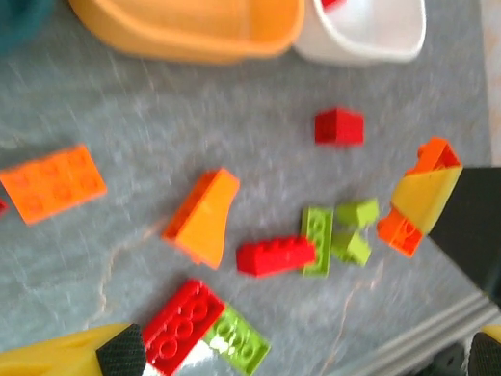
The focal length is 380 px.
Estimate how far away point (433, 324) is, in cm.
51.5
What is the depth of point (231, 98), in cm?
32.4
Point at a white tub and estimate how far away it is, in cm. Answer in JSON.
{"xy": [378, 26], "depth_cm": 43.0}
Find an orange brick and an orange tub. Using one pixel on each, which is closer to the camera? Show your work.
Orange brick: pixel (46, 186), depth ≈ 22.2 cm
Orange tub: pixel (174, 14), depth ≈ 29.0 cm
Compare the depths: 22.2 < 29.0
Closer to the camera: orange brick
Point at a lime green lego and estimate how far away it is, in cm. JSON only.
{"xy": [232, 337], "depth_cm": 30.9}
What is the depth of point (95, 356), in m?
0.07
